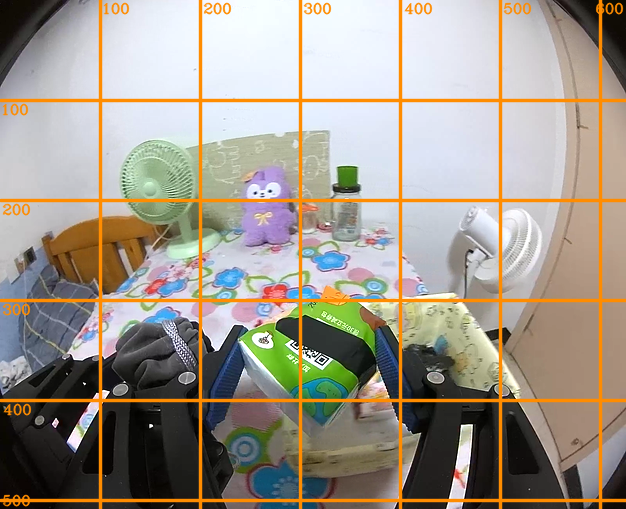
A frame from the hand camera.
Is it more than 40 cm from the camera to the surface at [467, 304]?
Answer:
yes
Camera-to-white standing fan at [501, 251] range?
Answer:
about 55.0 cm
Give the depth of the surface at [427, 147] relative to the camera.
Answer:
about 60.3 cm
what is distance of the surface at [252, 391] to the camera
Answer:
about 26.2 cm
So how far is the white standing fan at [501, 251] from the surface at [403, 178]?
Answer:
about 37.4 cm
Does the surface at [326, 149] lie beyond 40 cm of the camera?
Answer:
yes
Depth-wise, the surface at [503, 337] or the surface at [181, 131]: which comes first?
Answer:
the surface at [181, 131]
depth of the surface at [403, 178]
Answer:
about 65.8 cm
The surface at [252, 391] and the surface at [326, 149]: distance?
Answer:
about 61.6 cm
